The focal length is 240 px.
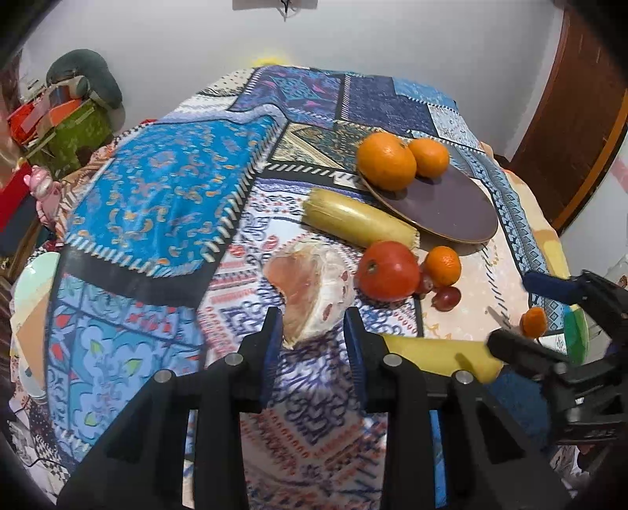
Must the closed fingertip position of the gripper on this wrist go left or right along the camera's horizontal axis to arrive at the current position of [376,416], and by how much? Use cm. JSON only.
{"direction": "right", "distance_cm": 3.9}

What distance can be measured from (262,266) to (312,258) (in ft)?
0.24

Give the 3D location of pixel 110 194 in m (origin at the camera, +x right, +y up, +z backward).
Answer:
(-0.220, 0.063, -0.185)

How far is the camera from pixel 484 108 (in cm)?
122.4

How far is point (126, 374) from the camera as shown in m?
0.12

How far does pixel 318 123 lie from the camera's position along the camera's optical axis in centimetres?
36.2

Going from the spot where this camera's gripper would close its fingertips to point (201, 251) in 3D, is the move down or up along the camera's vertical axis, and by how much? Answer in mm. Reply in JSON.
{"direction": "up", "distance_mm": 36}

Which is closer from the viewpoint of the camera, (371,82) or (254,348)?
(254,348)

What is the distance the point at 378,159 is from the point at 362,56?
4.084ft

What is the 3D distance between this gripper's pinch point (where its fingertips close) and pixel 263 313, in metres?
0.05

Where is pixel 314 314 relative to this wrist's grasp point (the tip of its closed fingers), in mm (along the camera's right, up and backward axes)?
(0, 6, 19)

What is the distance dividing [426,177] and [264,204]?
0.22 m

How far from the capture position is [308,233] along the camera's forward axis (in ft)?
0.72

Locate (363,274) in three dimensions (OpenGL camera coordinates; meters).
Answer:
(0.036, -0.016, -0.174)

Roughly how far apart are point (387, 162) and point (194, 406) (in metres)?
0.24

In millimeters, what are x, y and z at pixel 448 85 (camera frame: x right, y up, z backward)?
(870, 1085, -1106)

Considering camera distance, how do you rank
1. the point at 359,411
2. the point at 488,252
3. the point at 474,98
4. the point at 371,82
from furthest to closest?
the point at 474,98, the point at 371,82, the point at 488,252, the point at 359,411

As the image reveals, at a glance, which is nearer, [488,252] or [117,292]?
[117,292]

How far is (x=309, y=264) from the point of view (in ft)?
0.45

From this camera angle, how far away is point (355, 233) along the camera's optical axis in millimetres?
204

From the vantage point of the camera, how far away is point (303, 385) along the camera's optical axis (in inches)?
5.40

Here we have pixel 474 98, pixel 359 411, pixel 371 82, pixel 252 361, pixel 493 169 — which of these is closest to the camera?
pixel 252 361

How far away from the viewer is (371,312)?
0.18m

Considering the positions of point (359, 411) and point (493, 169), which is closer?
point (359, 411)

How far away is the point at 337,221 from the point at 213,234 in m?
0.10

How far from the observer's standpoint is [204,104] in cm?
34.9

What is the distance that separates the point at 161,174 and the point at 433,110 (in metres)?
0.58
